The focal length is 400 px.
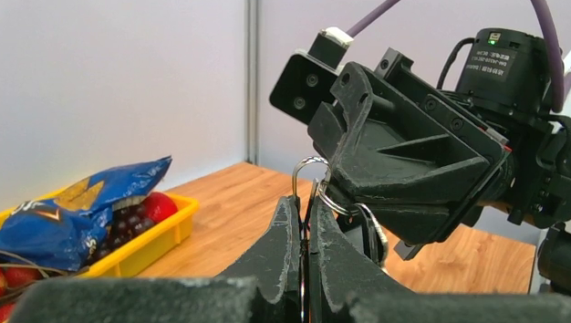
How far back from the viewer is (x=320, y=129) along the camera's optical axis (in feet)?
0.759

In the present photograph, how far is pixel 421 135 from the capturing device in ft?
0.629

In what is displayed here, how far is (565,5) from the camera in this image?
629mm

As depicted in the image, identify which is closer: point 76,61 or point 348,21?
point 76,61

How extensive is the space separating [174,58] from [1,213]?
0.431 m

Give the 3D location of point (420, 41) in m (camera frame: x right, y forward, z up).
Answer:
(0.274, 0.785, 0.244)

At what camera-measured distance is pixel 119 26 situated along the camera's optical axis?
2.456ft

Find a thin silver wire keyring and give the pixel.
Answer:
[295,176]

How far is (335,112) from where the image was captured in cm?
23.0

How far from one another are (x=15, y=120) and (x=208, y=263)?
0.379 m

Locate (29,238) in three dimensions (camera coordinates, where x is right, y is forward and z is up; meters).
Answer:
(-0.309, 0.492, -0.093)

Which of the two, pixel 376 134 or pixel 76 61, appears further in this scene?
pixel 76 61

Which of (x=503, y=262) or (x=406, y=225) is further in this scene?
(x=503, y=262)

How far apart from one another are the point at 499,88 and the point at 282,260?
0.217 meters

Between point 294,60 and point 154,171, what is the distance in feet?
1.348

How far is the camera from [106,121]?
766 mm

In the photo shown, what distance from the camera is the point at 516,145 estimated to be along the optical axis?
0.872ft

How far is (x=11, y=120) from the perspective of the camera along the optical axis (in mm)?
639
